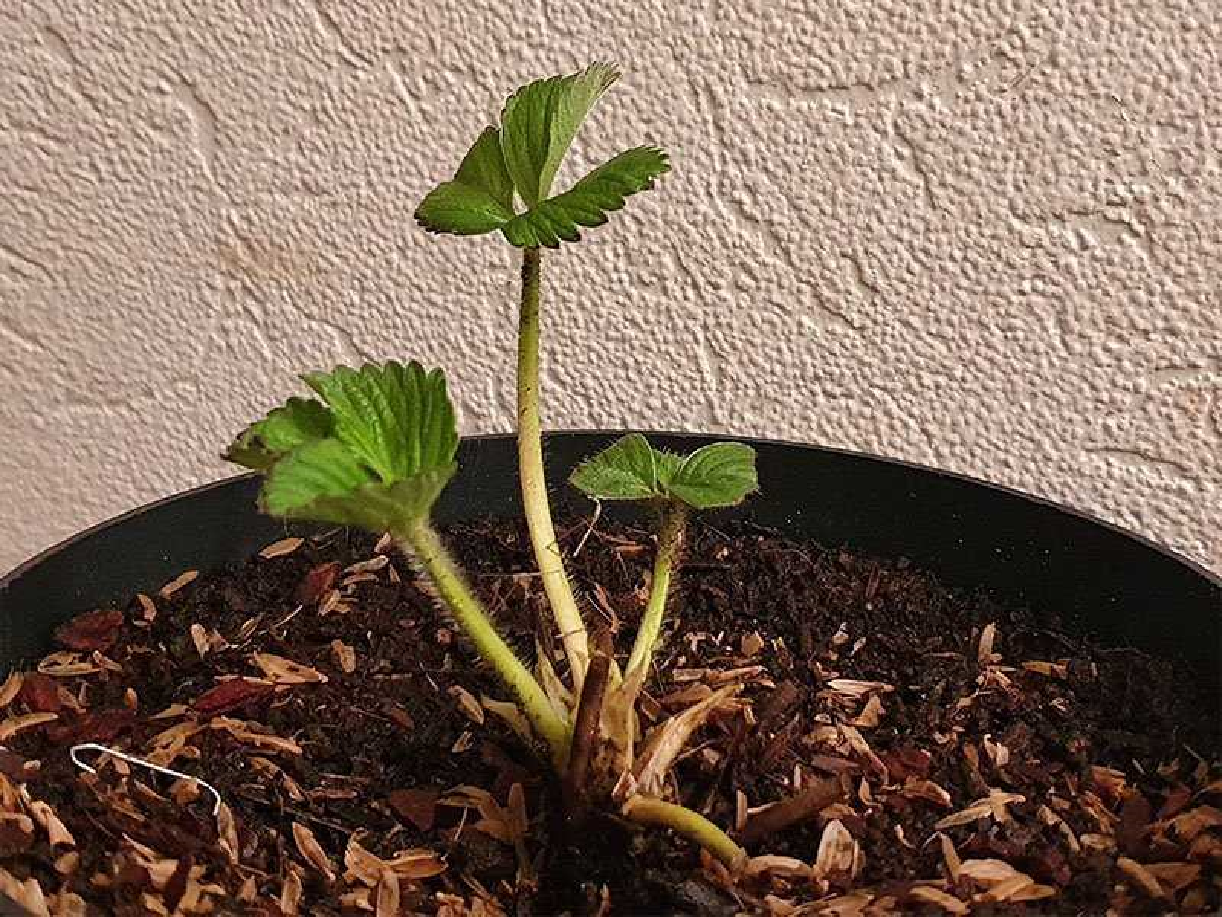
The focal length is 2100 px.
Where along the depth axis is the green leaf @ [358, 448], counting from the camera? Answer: 27.6 cm.
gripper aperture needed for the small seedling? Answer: 6.5 cm.
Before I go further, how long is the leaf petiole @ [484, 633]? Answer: 3.7 cm.
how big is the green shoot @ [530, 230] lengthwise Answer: 8.5 cm.
